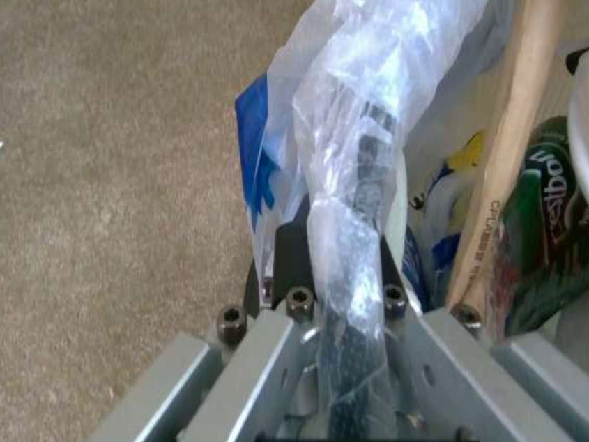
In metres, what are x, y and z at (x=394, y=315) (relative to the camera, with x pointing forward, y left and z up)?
(0.102, -0.030, -0.021)

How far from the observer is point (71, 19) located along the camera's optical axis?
0.477 m

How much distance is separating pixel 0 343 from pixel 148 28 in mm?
358

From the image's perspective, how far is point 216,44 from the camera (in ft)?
1.688

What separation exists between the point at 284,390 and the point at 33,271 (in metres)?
0.416

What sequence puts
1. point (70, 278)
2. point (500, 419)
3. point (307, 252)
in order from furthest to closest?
point (70, 278), point (307, 252), point (500, 419)

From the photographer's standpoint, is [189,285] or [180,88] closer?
[189,285]

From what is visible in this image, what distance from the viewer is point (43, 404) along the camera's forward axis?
34.8 centimetres

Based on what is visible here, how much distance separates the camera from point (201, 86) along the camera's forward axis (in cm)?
49.0

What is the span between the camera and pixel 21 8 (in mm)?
466

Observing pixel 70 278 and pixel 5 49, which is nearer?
pixel 70 278

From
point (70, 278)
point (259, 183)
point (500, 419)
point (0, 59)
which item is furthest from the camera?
point (0, 59)

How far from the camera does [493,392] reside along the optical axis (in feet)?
0.231

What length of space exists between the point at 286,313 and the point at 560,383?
67 mm

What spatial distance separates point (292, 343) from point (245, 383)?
0.061 feet

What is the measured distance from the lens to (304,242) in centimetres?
12.2

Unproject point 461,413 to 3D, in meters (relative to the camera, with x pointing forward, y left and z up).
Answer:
(0.076, -0.037, -0.033)

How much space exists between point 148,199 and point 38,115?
16.6 centimetres

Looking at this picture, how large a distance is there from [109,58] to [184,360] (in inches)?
19.64

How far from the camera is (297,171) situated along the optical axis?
14.1 cm

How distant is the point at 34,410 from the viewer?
0.344 metres

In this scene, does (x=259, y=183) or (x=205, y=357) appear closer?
(x=205, y=357)

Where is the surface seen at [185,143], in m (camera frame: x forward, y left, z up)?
(0.461, 0.150, 0.080)
